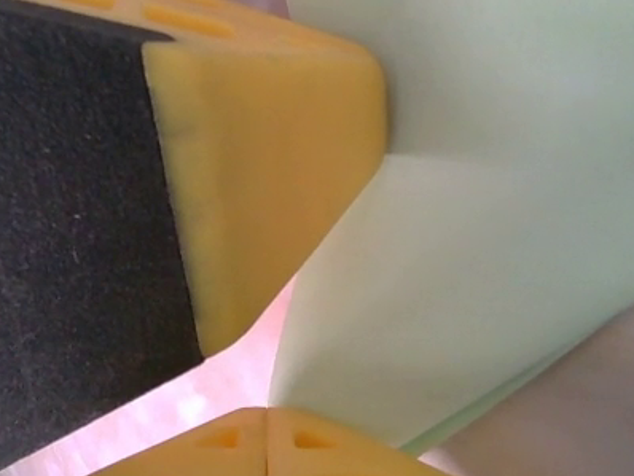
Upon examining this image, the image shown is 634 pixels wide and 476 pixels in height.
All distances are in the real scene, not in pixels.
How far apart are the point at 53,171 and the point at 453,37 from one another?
50mm

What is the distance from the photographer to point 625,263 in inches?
2.74

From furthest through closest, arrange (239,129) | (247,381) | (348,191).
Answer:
(247,381) > (348,191) > (239,129)

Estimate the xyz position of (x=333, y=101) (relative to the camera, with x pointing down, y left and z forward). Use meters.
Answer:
(-0.016, -0.002, 0.075)

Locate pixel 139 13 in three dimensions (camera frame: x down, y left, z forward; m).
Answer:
(-0.024, 0.019, 0.065)

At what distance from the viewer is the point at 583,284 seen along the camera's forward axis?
7.3cm

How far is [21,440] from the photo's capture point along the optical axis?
61mm

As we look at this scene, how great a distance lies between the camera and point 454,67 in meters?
0.078

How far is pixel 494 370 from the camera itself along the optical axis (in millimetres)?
84

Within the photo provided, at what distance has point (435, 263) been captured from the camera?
0.087 m

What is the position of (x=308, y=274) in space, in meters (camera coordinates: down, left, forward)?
(0.006, 0.002, 0.108)

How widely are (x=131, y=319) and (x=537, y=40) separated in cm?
5.3

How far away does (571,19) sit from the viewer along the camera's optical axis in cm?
6.7

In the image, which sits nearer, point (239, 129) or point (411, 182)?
point (239, 129)

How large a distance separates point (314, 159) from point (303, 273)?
3.8 centimetres

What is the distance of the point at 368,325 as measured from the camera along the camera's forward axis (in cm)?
9.8

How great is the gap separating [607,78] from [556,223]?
0.67 inches

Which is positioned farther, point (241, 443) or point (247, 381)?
point (247, 381)

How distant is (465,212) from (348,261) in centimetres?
2.3

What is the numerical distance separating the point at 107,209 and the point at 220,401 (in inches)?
3.64

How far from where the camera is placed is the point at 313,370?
107 millimetres

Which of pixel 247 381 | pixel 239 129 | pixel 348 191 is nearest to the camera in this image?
pixel 239 129

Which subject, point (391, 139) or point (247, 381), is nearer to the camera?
point (391, 139)
